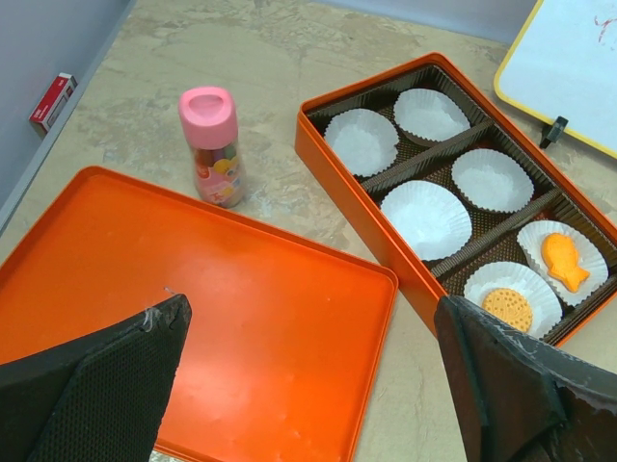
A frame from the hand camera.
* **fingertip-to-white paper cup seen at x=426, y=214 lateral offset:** right by 3.7 inches
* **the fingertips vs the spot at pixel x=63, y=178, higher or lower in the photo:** lower
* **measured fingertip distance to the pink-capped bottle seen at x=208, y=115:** 8.7 inches
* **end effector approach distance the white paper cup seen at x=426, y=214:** 8.8 inches
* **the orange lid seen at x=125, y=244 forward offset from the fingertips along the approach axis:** 6.5 inches
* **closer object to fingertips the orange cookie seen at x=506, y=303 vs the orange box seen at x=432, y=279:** the orange box
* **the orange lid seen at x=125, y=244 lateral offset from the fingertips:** left by 7.5 inches
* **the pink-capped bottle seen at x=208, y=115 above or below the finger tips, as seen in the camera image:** above
